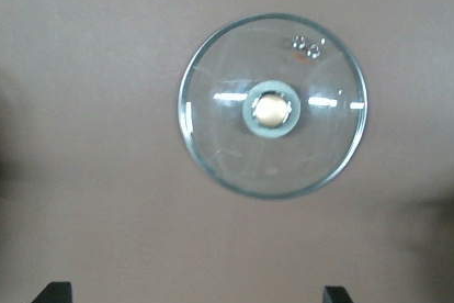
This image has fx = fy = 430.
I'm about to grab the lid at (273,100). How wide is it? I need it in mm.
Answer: approx. 241 mm
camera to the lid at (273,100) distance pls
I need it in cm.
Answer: approx. 53.5 cm
